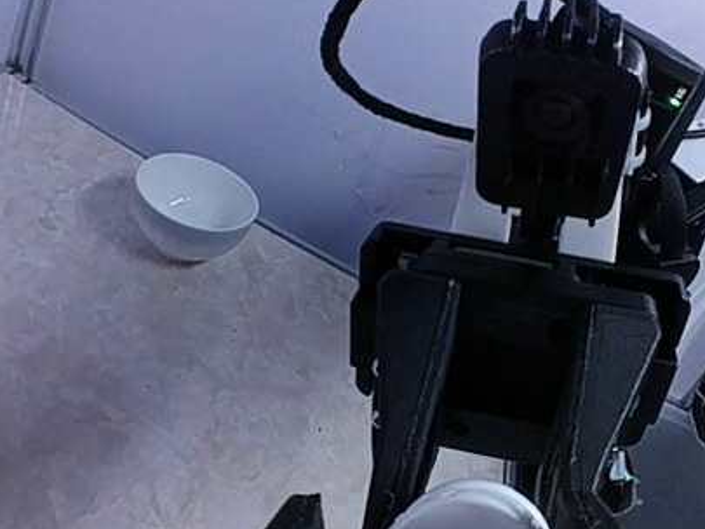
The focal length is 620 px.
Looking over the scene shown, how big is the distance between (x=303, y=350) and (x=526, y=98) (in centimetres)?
44.1

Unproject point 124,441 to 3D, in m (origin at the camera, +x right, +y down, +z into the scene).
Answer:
(-0.157, 0.121, 0.392)

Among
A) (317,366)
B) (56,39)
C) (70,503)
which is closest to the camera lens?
(70,503)

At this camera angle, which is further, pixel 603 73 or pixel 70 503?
pixel 70 503

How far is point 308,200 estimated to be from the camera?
732 millimetres

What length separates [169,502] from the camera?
14.61 inches

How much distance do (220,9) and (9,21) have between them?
0.299 m

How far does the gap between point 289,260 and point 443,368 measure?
0.505 metres

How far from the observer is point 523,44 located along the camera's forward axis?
0.379ft

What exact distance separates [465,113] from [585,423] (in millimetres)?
548

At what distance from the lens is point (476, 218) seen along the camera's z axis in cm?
18.7

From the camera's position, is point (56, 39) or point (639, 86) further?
point (56, 39)

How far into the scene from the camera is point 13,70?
72.6 cm

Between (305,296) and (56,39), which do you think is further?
(56,39)

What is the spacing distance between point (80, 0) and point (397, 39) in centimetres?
41.5

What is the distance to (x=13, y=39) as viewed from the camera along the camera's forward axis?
700mm

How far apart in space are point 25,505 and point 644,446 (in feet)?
2.020

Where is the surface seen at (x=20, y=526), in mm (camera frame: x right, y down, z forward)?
(-200, 156, 309)

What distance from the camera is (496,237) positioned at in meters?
0.188

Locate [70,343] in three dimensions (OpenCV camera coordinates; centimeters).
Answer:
(-21.4, 6.2, 43.3)

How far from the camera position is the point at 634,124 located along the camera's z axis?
0.396ft

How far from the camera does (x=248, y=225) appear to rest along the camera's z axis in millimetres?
536

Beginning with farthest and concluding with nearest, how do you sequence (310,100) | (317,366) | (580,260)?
1. (310,100)
2. (317,366)
3. (580,260)
